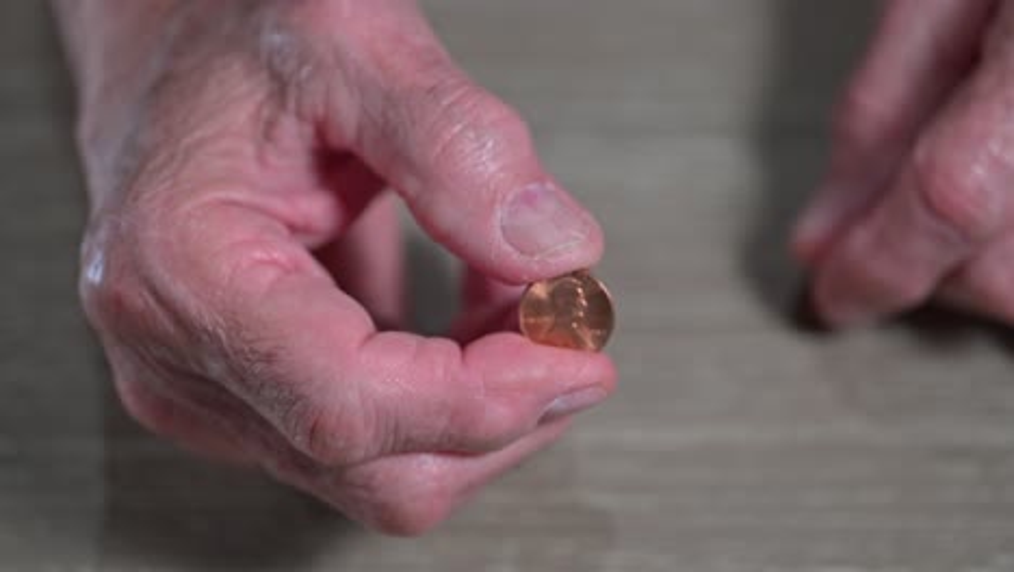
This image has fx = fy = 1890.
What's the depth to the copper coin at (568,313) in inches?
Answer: 15.1
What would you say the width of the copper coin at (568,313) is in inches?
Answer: 0.7
